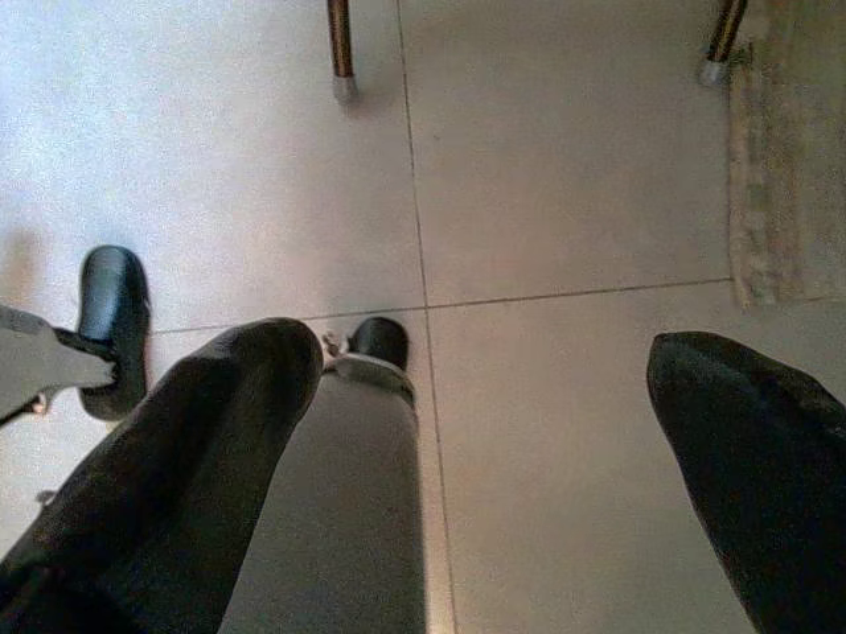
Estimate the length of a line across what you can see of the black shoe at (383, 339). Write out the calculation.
Real size ≈ 6.2 cm
Edges: (356, 330), (407, 348)
Size in pixels = √((407 − 356)² + (348 − 330)²) = 54 px
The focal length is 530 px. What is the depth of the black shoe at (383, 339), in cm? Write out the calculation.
Depth = focal length × real size / size in pixels = 530 × 6.2 / 54 = 60.9 cm
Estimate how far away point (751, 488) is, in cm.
7.3
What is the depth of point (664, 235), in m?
0.622
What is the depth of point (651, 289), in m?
0.625
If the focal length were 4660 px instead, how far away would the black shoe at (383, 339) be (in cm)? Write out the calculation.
Depth = focal length × real size / size in pixels = 4660 × 6.2 / 54 = 535.0 cm
